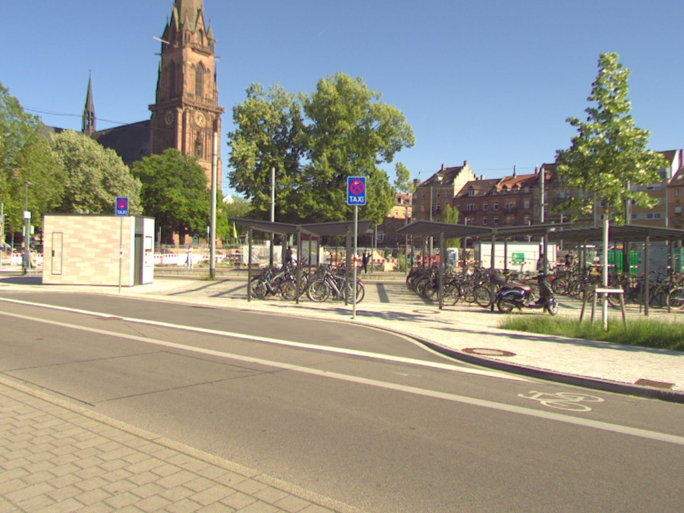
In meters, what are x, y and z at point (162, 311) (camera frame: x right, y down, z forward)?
(-4.58, 1.35, 14.33)

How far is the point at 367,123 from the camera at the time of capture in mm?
62836

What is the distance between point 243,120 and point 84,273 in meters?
41.5

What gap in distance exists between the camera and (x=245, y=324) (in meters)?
12.0

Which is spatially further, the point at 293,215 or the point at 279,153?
the point at 279,153

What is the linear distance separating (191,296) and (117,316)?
619 cm

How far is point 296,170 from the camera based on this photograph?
65048mm

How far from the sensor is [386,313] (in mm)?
15632

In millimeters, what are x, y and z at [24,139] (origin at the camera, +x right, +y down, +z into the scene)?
(-34503, -12313, 59300)

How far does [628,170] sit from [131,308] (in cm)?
1204

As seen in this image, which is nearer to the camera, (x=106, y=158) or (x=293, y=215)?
(x=293, y=215)

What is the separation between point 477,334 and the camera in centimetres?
1129

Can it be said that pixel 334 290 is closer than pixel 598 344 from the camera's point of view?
No

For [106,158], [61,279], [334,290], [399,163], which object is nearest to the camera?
[334,290]

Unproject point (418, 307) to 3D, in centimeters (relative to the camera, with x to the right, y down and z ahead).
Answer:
(232, 149, 1786)

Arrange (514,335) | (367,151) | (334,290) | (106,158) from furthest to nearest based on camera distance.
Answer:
(106,158) > (367,151) > (334,290) > (514,335)

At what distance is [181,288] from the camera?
23951mm

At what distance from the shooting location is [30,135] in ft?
198

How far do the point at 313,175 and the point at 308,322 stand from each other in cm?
4845

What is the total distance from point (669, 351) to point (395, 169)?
180 feet

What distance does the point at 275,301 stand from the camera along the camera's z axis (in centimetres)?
1808

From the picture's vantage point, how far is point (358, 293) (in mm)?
17968

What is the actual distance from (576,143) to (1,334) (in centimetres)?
1235
